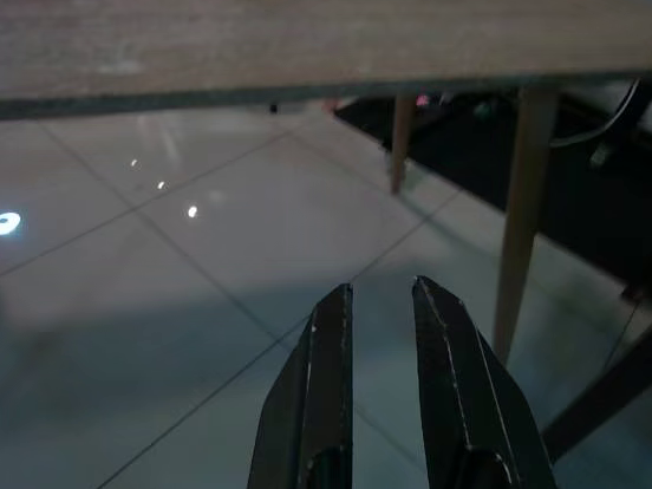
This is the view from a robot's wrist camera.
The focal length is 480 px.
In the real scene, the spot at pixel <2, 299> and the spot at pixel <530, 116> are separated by 99 centimetres, point to point.
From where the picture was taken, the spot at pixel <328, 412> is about 7 centimetres away.
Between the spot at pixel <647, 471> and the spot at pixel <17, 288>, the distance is 124 centimetres.
